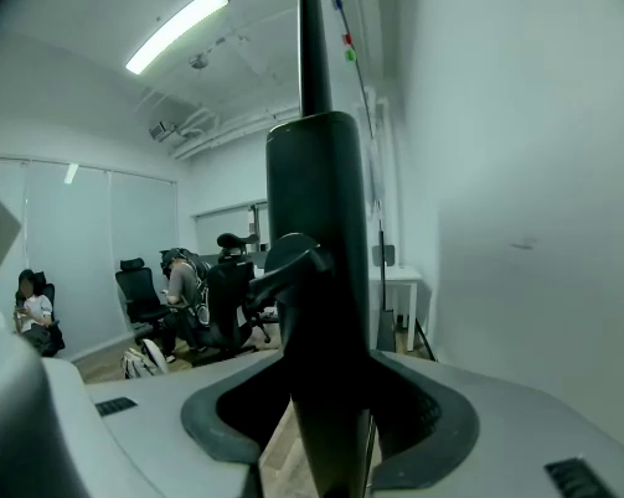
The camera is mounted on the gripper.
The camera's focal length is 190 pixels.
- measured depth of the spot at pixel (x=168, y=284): 2763 millimeters
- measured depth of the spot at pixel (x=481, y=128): 541 millimeters
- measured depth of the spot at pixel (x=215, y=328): 1251 millimeters
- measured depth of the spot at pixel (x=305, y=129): 64 millimeters
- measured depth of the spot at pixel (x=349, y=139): 66 millimeters
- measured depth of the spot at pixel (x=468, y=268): 809 millimeters
